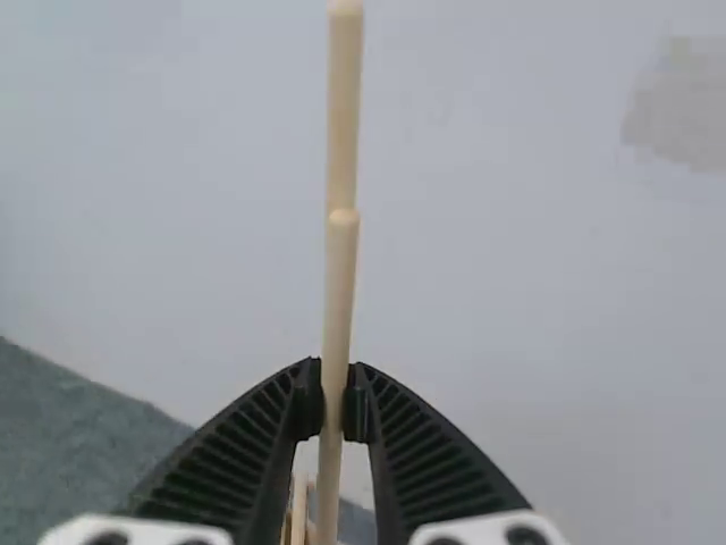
the spot at pixel (23, 233) depth from viewpoint - 428 mm
farther item, the spot at pixel (154, 375) vs the spot at pixel (550, 217) - the spot at pixel (154, 375)
the spot at pixel (78, 461) depth estimate - 384 mm
the spot at pixel (579, 116) z-depth - 271 mm
dist the spot at pixel (23, 233) to the spot at pixel (78, 461) - 194 mm
distance from the spot at pixel (60, 130) to the spot at pixel (469, 402) - 356 mm
